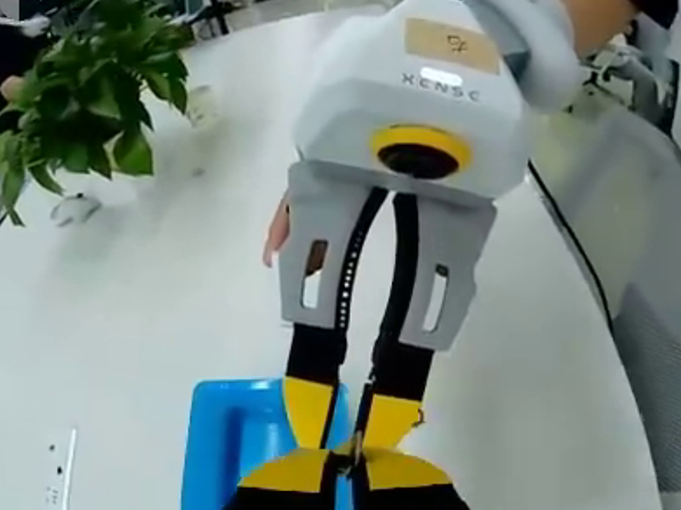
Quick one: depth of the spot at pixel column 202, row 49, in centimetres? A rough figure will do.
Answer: 127
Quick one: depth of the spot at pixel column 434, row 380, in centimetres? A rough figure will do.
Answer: 29
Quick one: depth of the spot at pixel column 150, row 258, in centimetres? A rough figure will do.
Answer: 45
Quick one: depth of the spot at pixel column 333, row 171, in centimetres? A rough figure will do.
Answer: 14
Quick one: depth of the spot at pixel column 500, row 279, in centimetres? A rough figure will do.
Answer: 35
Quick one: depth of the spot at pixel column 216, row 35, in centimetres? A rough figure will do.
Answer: 148
